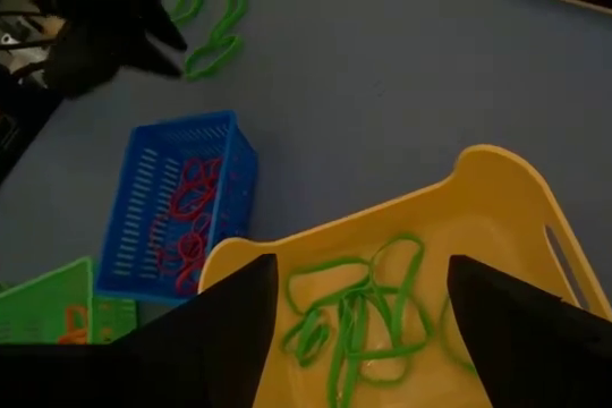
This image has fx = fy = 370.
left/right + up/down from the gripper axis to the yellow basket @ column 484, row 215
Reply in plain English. The in-plane displacement from the gripper axis to the yellow basket @ column 484, row 215 amounts to 9.2 centimeters to the right and 3.8 centimeters down.
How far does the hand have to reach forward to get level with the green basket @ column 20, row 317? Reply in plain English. Looks like 20.4 centimeters.
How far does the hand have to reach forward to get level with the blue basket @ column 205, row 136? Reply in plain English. Looks like 23.2 centimeters.
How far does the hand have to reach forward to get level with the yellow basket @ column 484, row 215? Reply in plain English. Looks like 13.5 centimeters.
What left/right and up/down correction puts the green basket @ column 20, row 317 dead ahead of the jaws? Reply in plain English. 32.3 centimeters to the left and 17.7 centimeters down should do it.
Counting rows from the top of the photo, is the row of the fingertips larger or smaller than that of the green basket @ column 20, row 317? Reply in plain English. The row number is smaller for the fingertips.
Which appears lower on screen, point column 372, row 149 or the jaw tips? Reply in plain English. In the photo, the jaw tips appear lower than point column 372, row 149.
